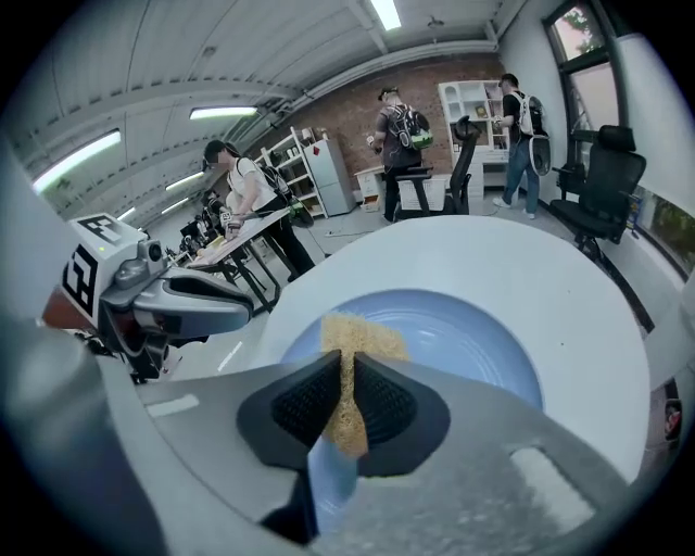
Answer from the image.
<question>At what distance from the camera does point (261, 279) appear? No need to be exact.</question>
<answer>80 in.</answer>
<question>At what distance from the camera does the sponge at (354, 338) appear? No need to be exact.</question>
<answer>5 in.</answer>
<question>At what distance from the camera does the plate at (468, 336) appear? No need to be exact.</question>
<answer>5 in.</answer>
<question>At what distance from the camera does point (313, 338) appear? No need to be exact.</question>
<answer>7 in.</answer>
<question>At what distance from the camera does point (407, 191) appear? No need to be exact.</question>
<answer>41 in.</answer>
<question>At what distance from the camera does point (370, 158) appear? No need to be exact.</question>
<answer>108 in.</answer>
